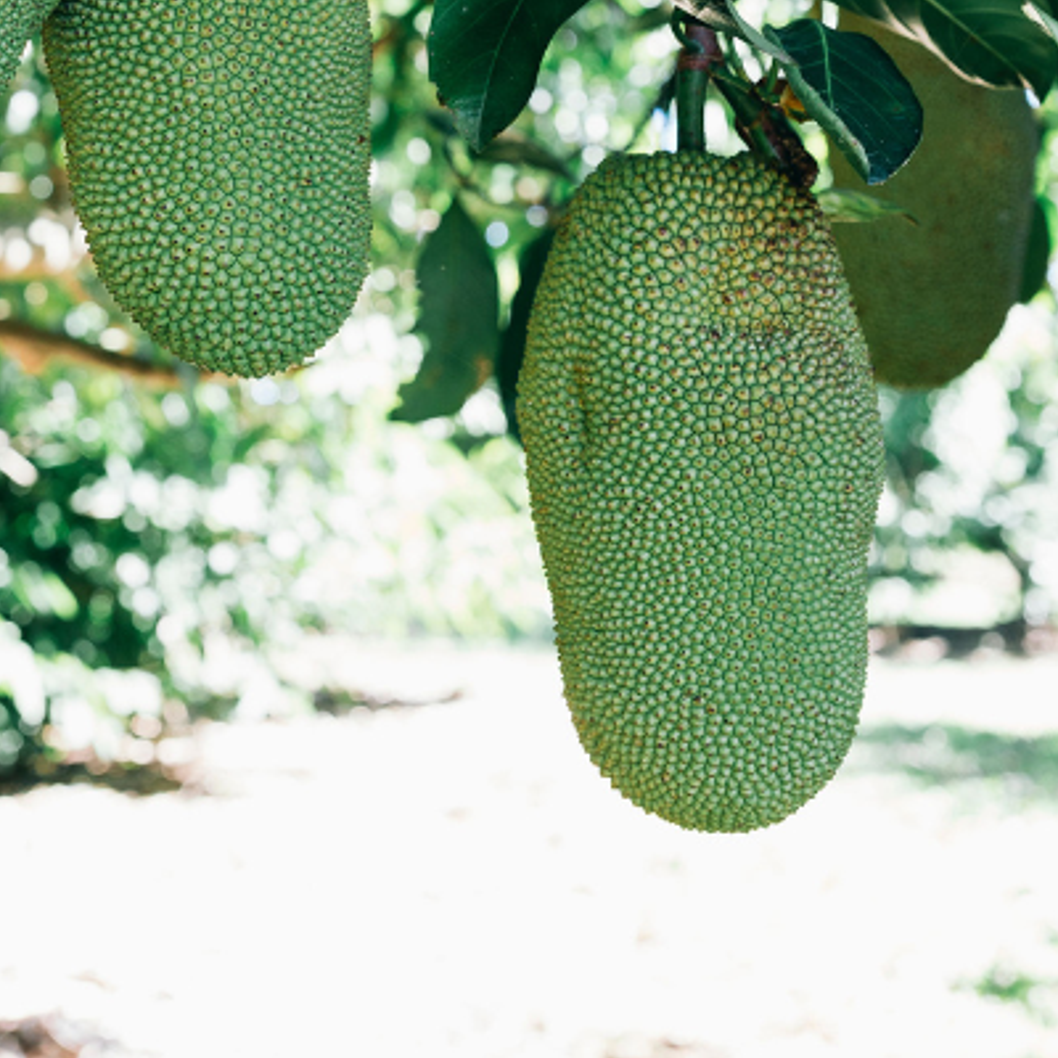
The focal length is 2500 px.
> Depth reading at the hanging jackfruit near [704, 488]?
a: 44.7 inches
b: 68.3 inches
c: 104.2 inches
a
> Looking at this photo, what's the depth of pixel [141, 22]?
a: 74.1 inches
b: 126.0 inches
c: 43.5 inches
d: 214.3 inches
c
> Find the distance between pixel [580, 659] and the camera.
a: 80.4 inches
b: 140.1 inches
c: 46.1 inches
c
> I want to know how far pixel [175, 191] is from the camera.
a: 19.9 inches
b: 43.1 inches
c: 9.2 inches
b
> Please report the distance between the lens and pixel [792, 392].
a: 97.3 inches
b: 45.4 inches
b
